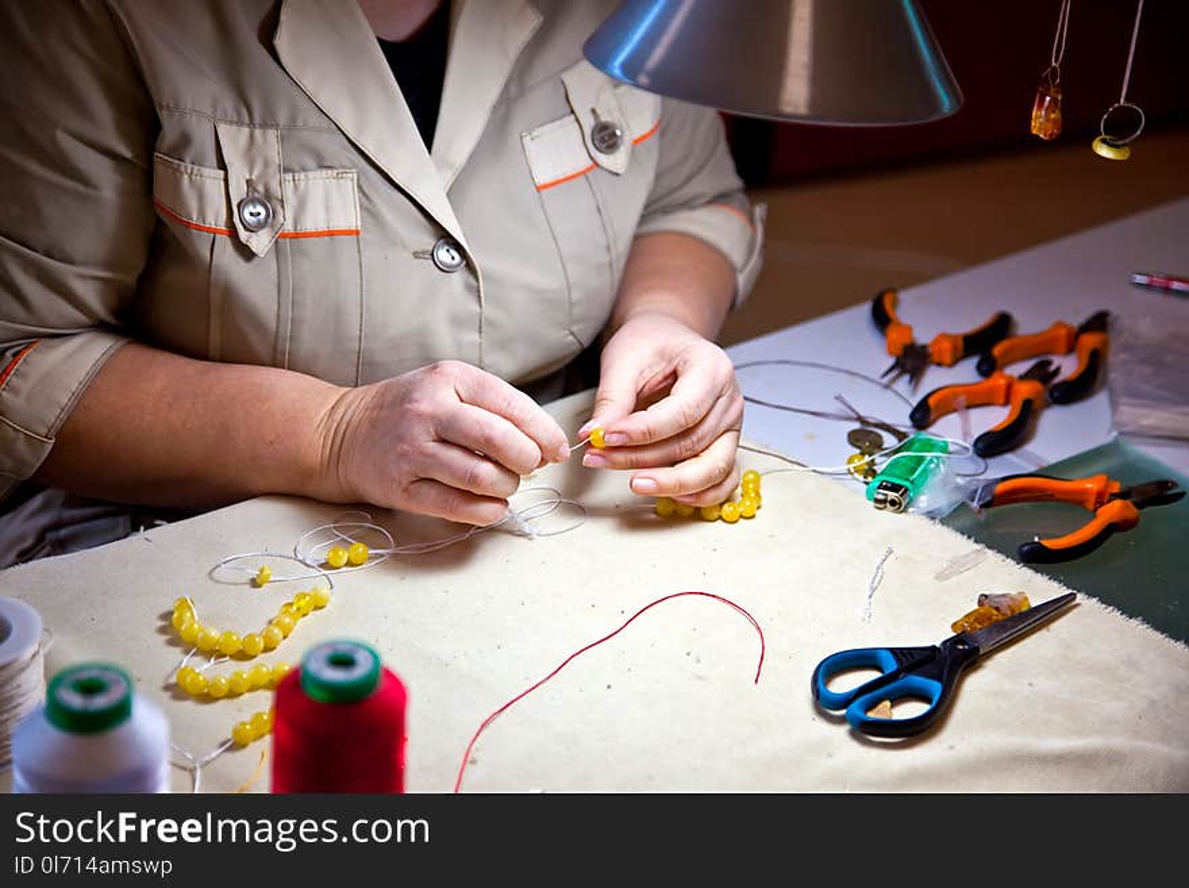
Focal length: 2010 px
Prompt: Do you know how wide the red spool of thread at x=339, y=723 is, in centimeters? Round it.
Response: ~7 centimeters.

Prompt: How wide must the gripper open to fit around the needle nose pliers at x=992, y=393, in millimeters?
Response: ~61 millimeters.

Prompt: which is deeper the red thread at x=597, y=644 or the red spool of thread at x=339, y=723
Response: The red thread.

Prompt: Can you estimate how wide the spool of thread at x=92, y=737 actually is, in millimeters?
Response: ~77 millimeters.

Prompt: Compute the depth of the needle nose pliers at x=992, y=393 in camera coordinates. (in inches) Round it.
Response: ~65 inches.

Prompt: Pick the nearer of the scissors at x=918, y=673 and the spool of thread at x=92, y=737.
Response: The spool of thread.

